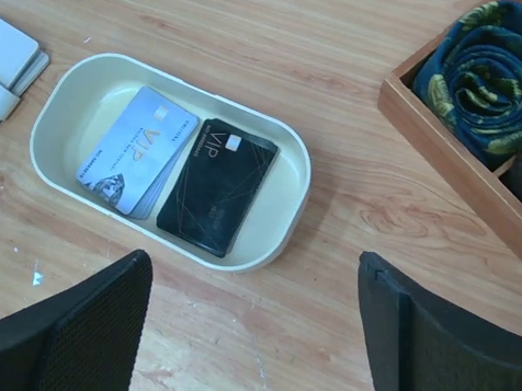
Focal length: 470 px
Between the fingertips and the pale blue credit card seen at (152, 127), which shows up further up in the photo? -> In the photo, the pale blue credit card seen at (152, 127) appears further up.
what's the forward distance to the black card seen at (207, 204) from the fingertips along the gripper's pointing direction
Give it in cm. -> The black card seen at (207, 204) is 12.9 cm ahead.
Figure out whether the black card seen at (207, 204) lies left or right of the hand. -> Left, as far as I can tell.
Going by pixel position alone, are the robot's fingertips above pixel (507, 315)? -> Yes.
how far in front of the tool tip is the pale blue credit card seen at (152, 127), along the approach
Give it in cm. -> Estimated 18.3 cm.
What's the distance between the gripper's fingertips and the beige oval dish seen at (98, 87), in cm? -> It's 25.8 cm.
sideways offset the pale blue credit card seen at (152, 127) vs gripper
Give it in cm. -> Estimate: 8.2 cm left.
